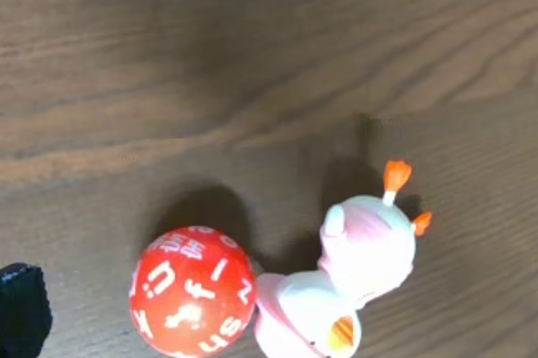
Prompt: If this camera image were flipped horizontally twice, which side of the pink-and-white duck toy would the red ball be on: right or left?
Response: left

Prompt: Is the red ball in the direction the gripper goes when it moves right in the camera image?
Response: no

